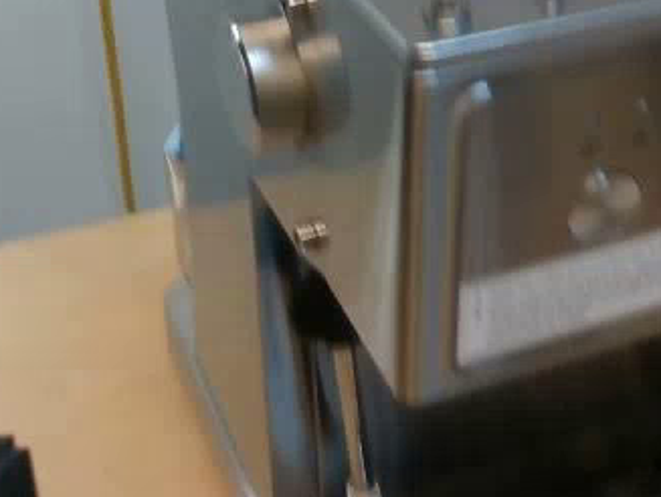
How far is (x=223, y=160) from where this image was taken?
427mm

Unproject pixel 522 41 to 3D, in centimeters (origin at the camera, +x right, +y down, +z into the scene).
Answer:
(3.7, -4.0, 23.7)

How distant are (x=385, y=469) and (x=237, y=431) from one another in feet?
0.224

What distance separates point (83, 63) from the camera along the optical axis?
1157mm

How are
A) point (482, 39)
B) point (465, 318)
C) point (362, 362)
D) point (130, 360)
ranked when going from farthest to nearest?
point (130, 360) > point (362, 362) > point (465, 318) > point (482, 39)

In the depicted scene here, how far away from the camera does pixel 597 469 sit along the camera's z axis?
0.498 meters

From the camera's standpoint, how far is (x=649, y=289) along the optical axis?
294mm

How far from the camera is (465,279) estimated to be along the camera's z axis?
10.75 inches

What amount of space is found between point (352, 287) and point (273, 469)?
0.536ft

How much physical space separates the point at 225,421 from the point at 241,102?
0.233 meters

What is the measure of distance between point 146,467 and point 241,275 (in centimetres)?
18.2

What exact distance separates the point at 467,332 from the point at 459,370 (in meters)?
0.012

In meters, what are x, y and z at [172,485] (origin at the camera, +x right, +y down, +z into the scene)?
(-0.073, 0.110, 0.571)

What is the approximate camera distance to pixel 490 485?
492 mm

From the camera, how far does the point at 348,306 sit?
32.0 cm

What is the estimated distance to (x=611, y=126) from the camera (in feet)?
0.848

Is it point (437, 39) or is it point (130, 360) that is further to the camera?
point (130, 360)

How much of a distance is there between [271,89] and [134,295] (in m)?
0.383

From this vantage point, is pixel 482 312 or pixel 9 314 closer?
pixel 482 312

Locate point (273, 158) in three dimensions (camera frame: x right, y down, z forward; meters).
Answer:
(-0.017, -0.027, 0.361)

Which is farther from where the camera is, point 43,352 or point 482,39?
point 43,352

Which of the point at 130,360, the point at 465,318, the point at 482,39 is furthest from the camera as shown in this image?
the point at 130,360

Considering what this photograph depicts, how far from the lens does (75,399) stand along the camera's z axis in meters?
0.617
